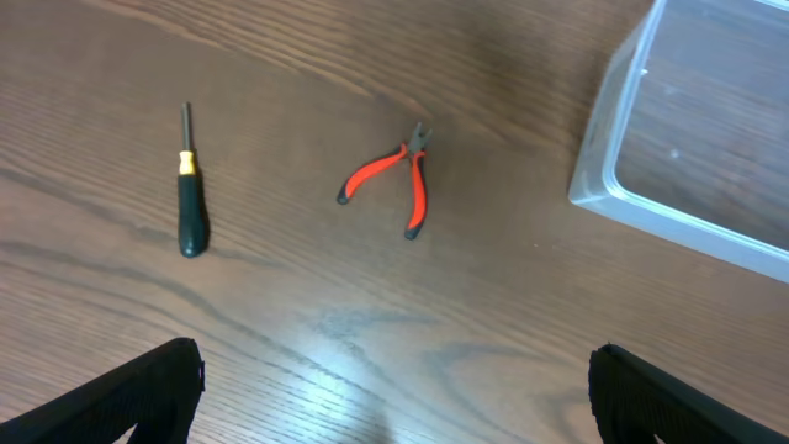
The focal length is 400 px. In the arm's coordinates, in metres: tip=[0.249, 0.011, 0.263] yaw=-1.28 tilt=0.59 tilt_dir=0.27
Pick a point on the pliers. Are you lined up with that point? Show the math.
Pliers: at (409, 149)
Where the gripper would land: (390, 300)
Gap right in the picture ≈ 0.016 m
Gap up in the picture ≈ 0.140 m
Picture right, in the arm's axes = (cos(yaw), sin(yaw)) = (cos(-1.28), sin(-1.28)) = (0.287, -0.958)
Picture up, in the arm's axes = (-sin(yaw), cos(yaw)) = (0.958, 0.287)
Move = gap right * picture right + gap up * picture up = 0.016 * (0.287, -0.958) + 0.140 * (0.958, 0.287) = (0.139, 0.025) m
New position = tip + move = (0.249, 0.011) + (0.139, 0.025) = (0.388, 0.036) m
Distance to move = sqrt(0.139^2 + 0.025^2) = 0.141 m
Lined up (within 0.02 m)? 0.141 >= 0.02, so no
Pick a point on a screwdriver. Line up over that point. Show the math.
Screwdriver: at (192, 216)
Where the gripper would land: (390, 300)
Gap right in the picture ≈ -0.180 m
Gap up in the picture ≈ 0.074 m
Picture right, in the arm's axes = (cos(yaw), sin(yaw)) = (cos(-1.28), sin(-1.28)) = (0.287, -0.958)
Picture up, in the arm's axes = (-sin(yaw), cos(yaw)) = (0.958, 0.287)
Move = gap right * picture right + gap up * picture up = -0.180 * (0.287, -0.958) + 0.074 * (0.958, 0.287) = (0.019, 0.194) m
New position = tip + move = (0.249, 0.011) + (0.019, 0.194) = (0.268, 0.205) m
Distance to move = sqrt(0.019^2 + 0.194^2) = 0.195 m
Already lined up (within 0.02 m)? 0.195 >= 0.02, so no
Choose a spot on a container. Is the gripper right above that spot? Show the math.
Container: at (683, 165)
Where the gripper would land: (390, 300)
Gap right in the picture ≈ 0.279 m
Gap up in the picture ≈ 0.129 m
Picture right, in the arm's axes = (cos(yaw), sin(yaw)) = (cos(-1.28), sin(-1.28)) = (0.287, -0.958)
Picture up, in the arm's axes = (-sin(yaw), cos(yaw)) = (0.958, 0.287)
Move = gap right * picture right + gap up * picture up = 0.279 * (0.287, -0.958) + 0.129 * (0.958, 0.287) = (0.204, -0.230) m
New position = tip + move = (0.249, 0.011) + (0.204, -0.230) = (0.453, -0.219) m
Distance to move = sqrt(0.204^2 + (-0.230)^2) = 0.307 m
Lined up (within 0.02 m)? 0.307 >= 0.02, so no
